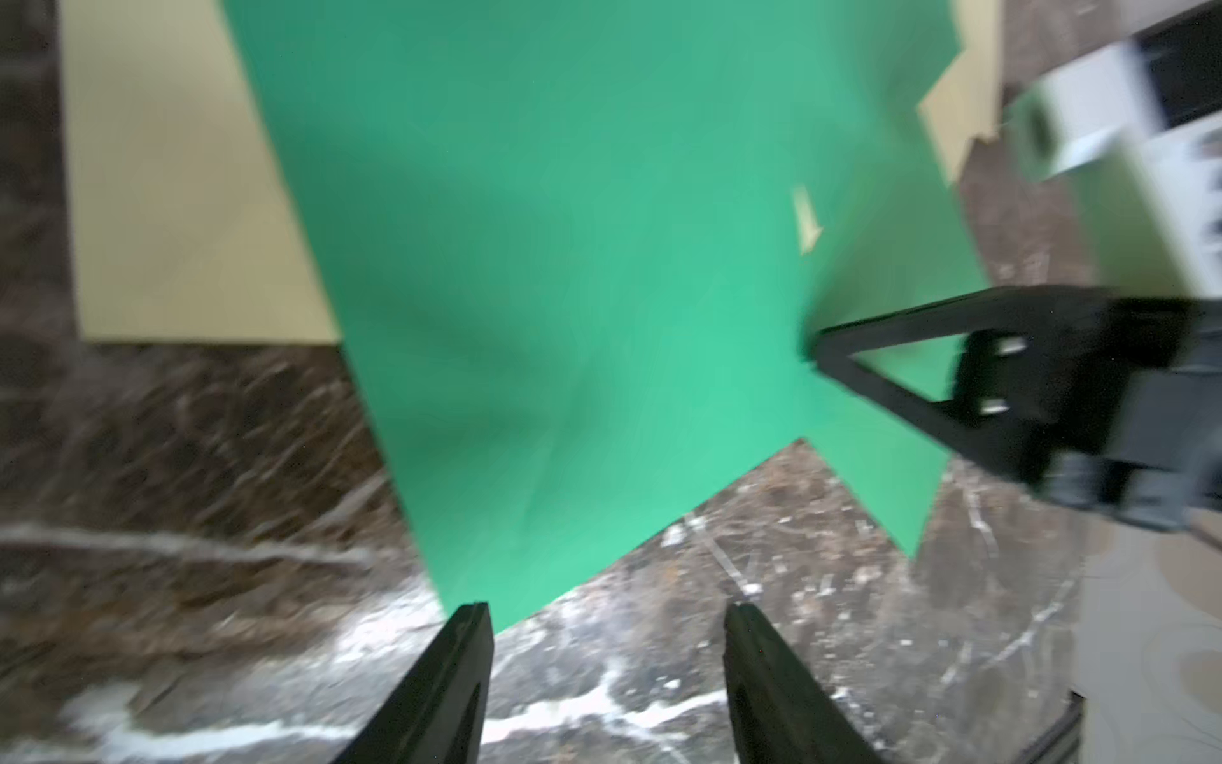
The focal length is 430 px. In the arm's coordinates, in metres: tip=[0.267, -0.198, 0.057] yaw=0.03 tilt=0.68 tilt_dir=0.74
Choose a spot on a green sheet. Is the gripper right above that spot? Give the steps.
Green sheet: at (545, 165)
Going straight down, the gripper lands at: (528, 544)
Offset right in the picture ~ 0.006 m
Offset up in the picture ~ 0.111 m
Picture right, in the arm's axes = (cos(yaw), sin(yaw)) = (cos(0.03), sin(0.03)) = (1.000, 0.030)
Picture up, in the arm's axes = (-sin(yaw), cos(yaw)) = (-0.030, 1.000)
Move = offset right * picture right + offset up * picture up = 0.006 * (1.000, 0.030) + 0.111 * (-0.030, 1.000) = (0.003, 0.111) m
Goal = tip + move = (0.267, -0.198) + (0.003, 0.111) = (0.270, -0.087) m
Length of the move = sqrt(0.003**2 + 0.111**2) = 0.111 m
Lined up (within 0.02 m)? 0.111 >= 0.02, so no
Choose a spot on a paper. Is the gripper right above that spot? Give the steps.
Paper: at (193, 263)
Going straight down, the gripper lands at: (528, 544)
Offset right in the picture ~ -0.077 m
Offset up in the picture ~ 0.075 m
Picture right, in the arm's axes = (cos(yaw), sin(yaw)) = (cos(0.03), sin(0.03)) = (1.000, 0.030)
Picture up, in the arm's axes = (-sin(yaw), cos(yaw)) = (-0.030, 1.000)
Move = offset right * picture right + offset up * picture up = -0.077 * (1.000, 0.030) + 0.075 * (-0.030, 1.000) = (-0.079, 0.073) m
Goal = tip + move = (0.267, -0.198) + (-0.079, 0.073) = (0.188, -0.125) m
Length of the move = sqrt((-0.079)**2 + 0.073**2) = 0.108 m
Lined up (within 0.02 m)? 0.108 >= 0.02, so no
